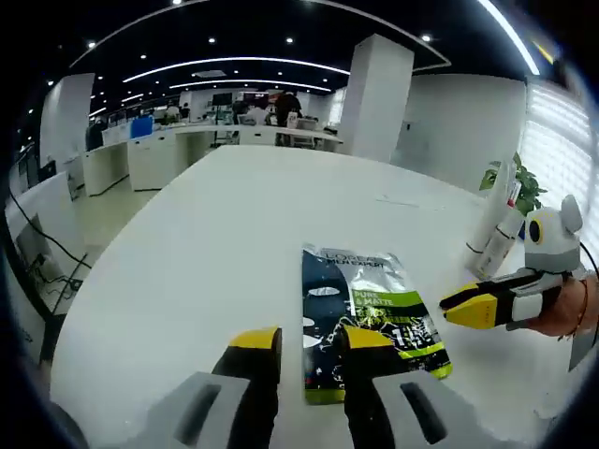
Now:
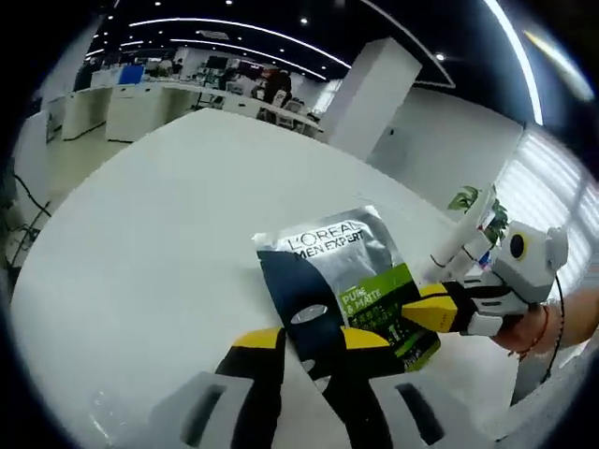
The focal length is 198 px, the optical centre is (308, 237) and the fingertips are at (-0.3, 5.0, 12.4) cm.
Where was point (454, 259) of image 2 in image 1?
[490, 242]
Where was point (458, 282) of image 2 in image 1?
[491, 280]
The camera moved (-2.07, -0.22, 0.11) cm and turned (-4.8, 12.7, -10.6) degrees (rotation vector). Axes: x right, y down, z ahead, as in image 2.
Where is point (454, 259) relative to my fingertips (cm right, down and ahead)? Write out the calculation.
Match in image 1: (490, 242)
Lens distortion: too large to triangulate
Estimated depth ≈ 24.7 cm
Right of the camera ≈ 22.8 cm
Down from the camera ≈ 3.5 cm
From the fingertips = (right, down, depth) − fingertips = (22.8, 3.5, 24.7) − (-0.3, 5.0, 12.4) = (23.1, -1.5, 12.3) cm
Would closing now pinch that exact spot? no
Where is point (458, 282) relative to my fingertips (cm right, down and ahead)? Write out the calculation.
Match in image 1: (491, 280)
Lens distortion: too large to triangulate
Estimated depth ≈ 15.4 cm
Right of the camera ≈ 15.1 cm
Down from the camera ≈ 4.5 cm
From the fingertips = (right, down, depth) − fingertips = (15.1, 4.5, 15.4) − (-0.3, 5.0, 12.4) = (15.4, -0.5, 3.0) cm
Would closing now pinch that exact spot? no
